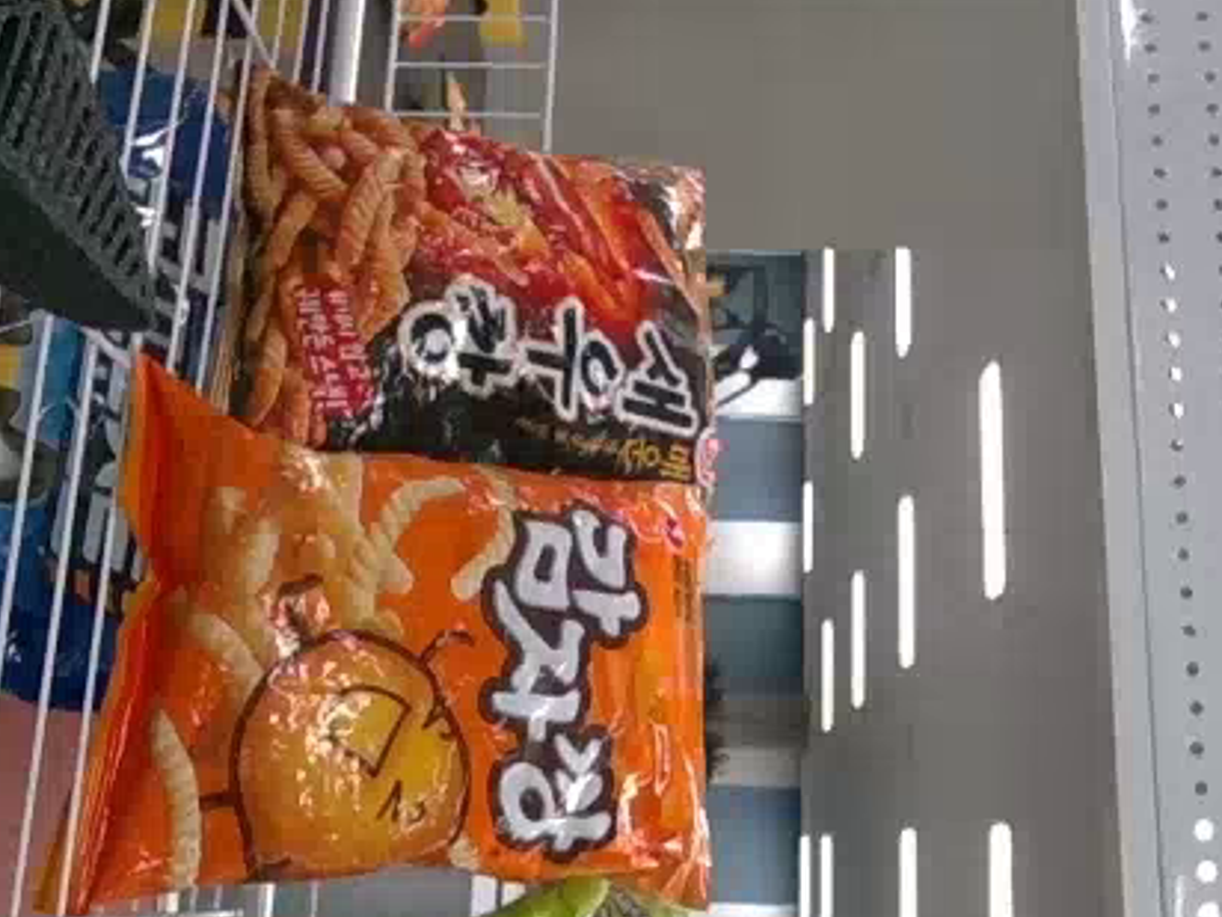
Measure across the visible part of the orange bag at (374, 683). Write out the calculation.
Actual span ~ 20.3 cm
Edges: (121, 638), (702, 742)
Apparent span = sqrt((702 - 121)**2 + (742 - 638)**2) = 590 px
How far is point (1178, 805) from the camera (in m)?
0.454
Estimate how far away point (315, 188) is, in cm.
42.3
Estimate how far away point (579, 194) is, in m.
0.467
